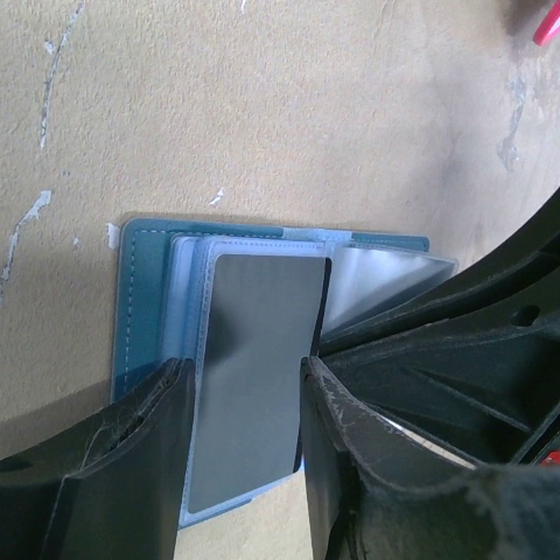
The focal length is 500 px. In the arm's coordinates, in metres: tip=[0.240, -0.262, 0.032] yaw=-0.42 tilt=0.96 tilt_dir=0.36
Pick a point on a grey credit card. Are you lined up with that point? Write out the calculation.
Grey credit card: pixel (254, 385)
Spot straight below the gripper: (218, 358)
Offset right in the image ≈ 0.015 m
Offset up in the image ≈ -0.015 m
Image right, in the arm's axes = (cos(yaw), sin(yaw)) = (cos(-0.42), sin(-0.42)) = (0.913, -0.408)
Image up, in the arm's axes = (-sin(yaw), cos(yaw)) = (0.408, 0.913)
Move = offset right × image right + offset up × image up = 0.015 × (0.913, -0.408) + (-0.015) × (0.408, 0.913) = (0.008, -0.020) m
New position = tip + move = (0.240, -0.262) + (0.008, -0.020) = (0.248, -0.282) m
Distance to move = √(0.008² + (-0.020)²) = 0.022 m
Lined up (within 0.02 m)? 0.022 ≥ 0.02, so no
